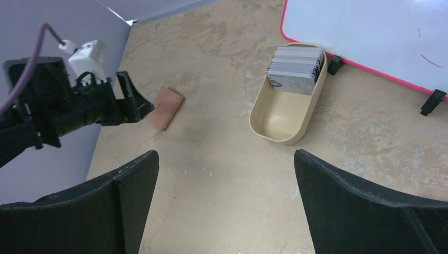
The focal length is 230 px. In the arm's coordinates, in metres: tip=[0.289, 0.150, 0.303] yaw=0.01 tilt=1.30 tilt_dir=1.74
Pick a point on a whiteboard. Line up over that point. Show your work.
Whiteboard: pixel (384, 34)
Going straight down, the gripper lands at: (315, 192)
Error right in the image: about 0.141 m
Error up in the image: about 0.212 m
Image right, in the arm's axes = (cos(yaw), sin(yaw)) = (cos(0.01), sin(0.01)) = (1.000, 0.010)
Image up, in the arm's axes = (-sin(yaw), cos(yaw)) = (-0.010, 1.000)
Move = error right * image right + error up * image up = 0.141 * (1.000, 0.010) + 0.212 * (-0.010, 1.000) = (0.139, 0.213) m
New position = tip + move = (0.289, 0.150) + (0.139, 0.213) = (0.428, 0.363) m
Length of the move = sqrt(0.139^2 + 0.213^2) = 0.254 m
Already lined up (within 0.02 m)? 0.254 >= 0.02, so no
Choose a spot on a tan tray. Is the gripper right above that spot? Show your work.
Tan tray: pixel (282, 109)
Going straight down, the gripper lands at: (315, 192)
Error right in the image: about -0.039 m
Error up in the image: about 0.159 m
Image right, in the arm's axes = (cos(yaw), sin(yaw)) = (cos(0.01), sin(0.01)) = (1.000, 0.010)
Image up, in the arm's axes = (-sin(yaw), cos(yaw)) = (-0.010, 1.000)
Move = error right * image right + error up * image up = -0.039 * (1.000, 0.010) + 0.159 * (-0.010, 1.000) = (-0.041, 0.159) m
New position = tip + move = (0.289, 0.150) + (-0.041, 0.159) = (0.248, 0.309) m
Length of the move = sqrt((-0.041)^2 + 0.159^2) = 0.164 m
Lined up (within 0.02 m)? 0.164 >= 0.02, so no
